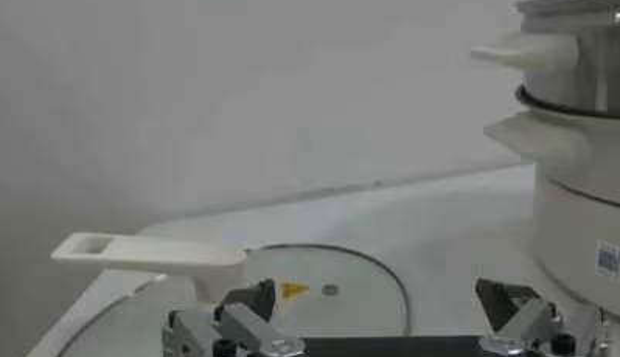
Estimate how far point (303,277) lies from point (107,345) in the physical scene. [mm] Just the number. 174
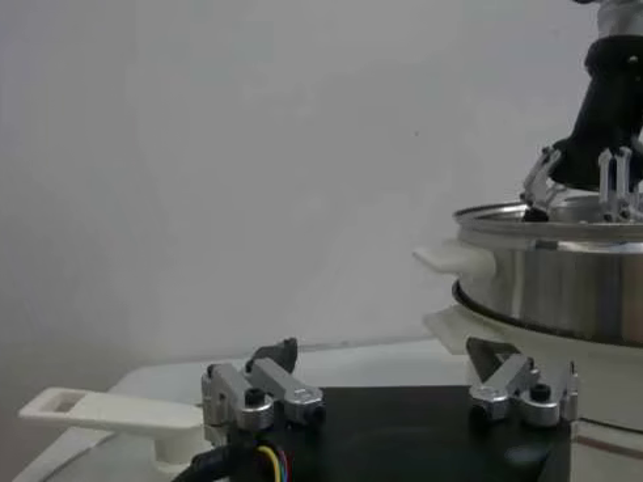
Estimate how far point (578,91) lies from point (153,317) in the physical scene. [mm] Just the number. 737
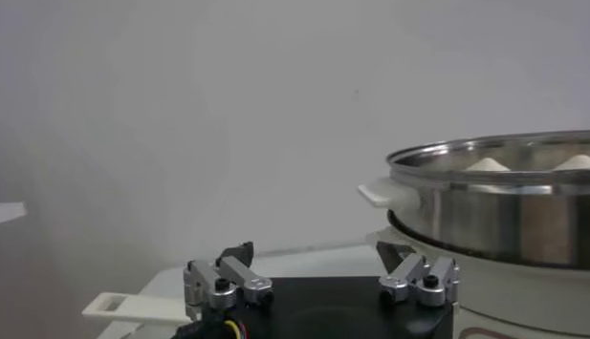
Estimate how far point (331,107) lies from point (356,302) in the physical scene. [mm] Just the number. 519
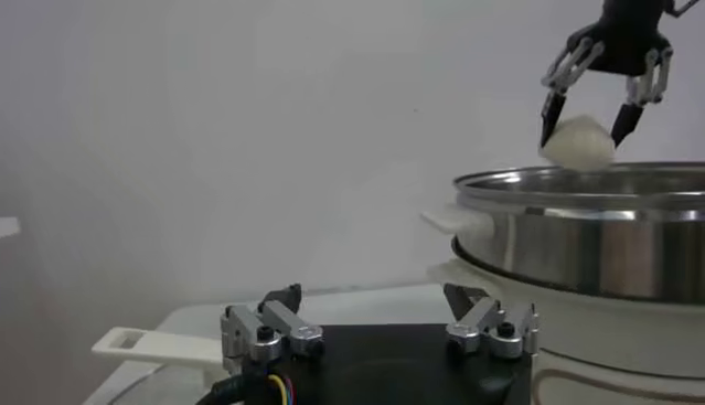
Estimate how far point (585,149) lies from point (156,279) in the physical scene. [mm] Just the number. 709
